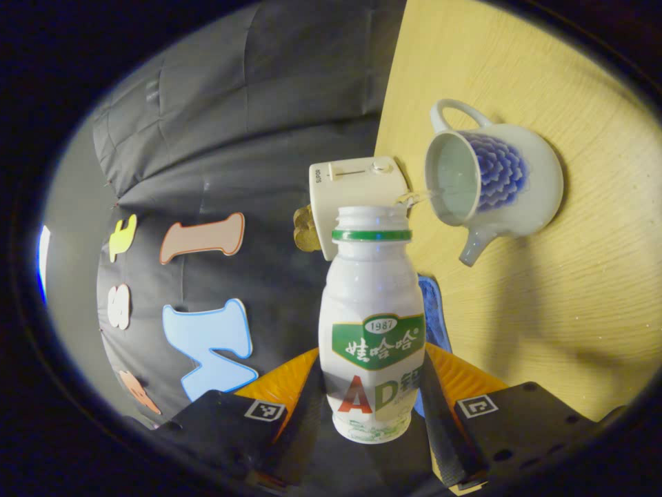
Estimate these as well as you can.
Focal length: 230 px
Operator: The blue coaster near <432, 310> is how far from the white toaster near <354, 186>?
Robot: 25.8 cm
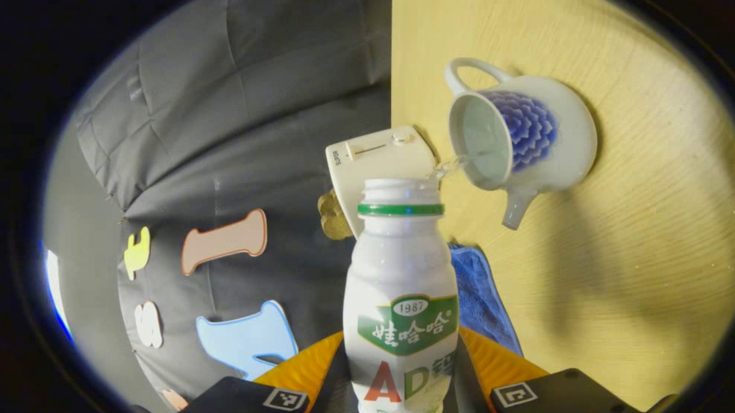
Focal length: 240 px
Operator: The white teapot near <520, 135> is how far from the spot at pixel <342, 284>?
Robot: 48.3 cm
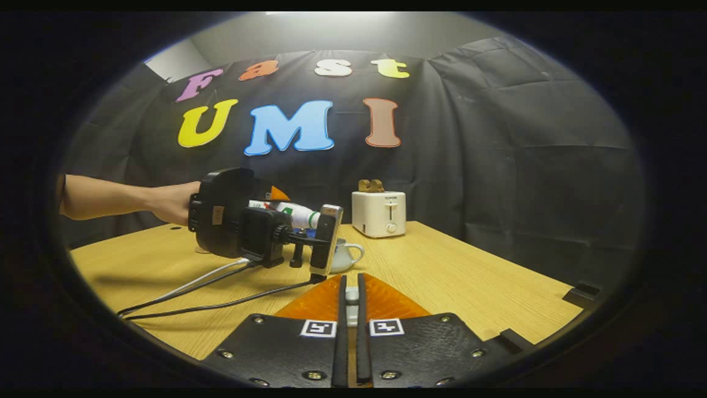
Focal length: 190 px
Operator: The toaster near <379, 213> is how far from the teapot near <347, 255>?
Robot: 24.5 cm
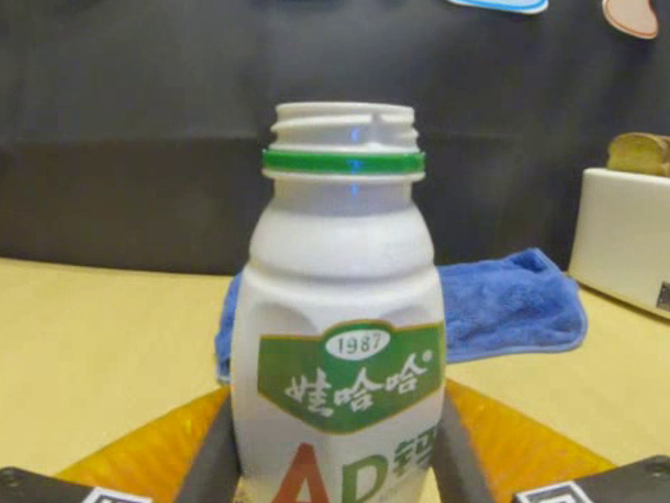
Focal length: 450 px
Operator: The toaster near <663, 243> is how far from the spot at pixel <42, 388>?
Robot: 59.7 cm
